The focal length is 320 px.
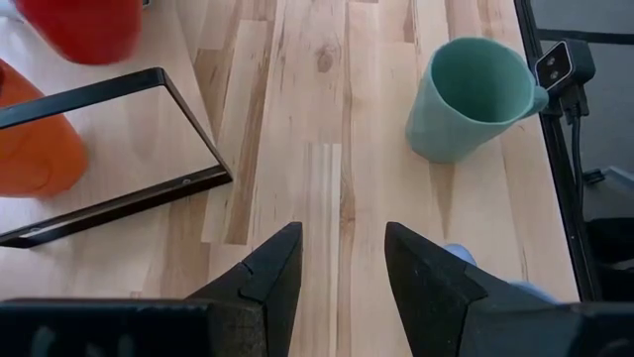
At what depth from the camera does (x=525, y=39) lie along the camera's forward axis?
0.406 meters

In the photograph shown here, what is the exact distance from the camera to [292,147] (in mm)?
345

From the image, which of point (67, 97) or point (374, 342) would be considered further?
point (374, 342)

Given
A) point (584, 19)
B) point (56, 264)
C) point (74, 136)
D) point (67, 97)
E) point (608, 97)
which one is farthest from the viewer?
point (584, 19)

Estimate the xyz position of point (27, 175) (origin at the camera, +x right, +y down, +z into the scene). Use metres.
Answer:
(-0.214, -0.005, 0.232)

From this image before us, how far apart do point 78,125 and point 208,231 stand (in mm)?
155

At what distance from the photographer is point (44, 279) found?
29.1 cm

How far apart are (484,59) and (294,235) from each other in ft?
0.928

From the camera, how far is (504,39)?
0.406 metres

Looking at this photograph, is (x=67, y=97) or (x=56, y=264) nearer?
(x=67, y=97)

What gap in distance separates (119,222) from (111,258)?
0.034 metres

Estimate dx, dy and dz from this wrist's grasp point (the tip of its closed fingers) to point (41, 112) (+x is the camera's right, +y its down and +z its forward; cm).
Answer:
(-14.3, -5.2, 4.1)

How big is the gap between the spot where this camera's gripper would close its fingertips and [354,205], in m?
0.216

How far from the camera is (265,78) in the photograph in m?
0.374

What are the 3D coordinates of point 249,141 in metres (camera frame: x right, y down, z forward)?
(-0.075, -0.043, 0.345)

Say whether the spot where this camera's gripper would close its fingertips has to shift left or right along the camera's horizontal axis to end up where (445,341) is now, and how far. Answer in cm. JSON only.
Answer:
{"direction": "right", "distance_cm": 1.7}

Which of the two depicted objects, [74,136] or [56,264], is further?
[56,264]

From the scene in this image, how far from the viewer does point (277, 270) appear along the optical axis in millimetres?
70

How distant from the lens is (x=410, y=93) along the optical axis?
373 mm

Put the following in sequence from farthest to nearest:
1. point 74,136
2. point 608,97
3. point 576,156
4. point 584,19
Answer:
point 584,19 → point 608,97 → point 576,156 → point 74,136

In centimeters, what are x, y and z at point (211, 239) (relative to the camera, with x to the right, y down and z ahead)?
(-10.4, 5.6, 30.8)

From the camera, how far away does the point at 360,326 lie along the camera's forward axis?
0.286 m

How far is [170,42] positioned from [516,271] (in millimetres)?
417

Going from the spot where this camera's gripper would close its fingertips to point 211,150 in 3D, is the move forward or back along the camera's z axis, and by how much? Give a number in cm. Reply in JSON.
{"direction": "forward", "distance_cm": 14.1}

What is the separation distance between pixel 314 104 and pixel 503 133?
21.5cm

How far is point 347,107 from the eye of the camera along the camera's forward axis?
363 millimetres

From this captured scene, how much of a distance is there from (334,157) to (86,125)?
239mm
